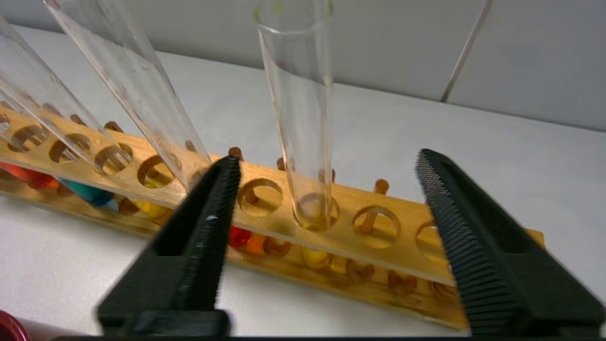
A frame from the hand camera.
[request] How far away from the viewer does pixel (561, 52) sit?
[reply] The depth is 24.9 cm.
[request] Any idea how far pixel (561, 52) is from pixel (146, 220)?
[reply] Approximately 35.5 cm.
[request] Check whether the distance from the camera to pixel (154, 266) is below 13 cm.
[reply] Yes
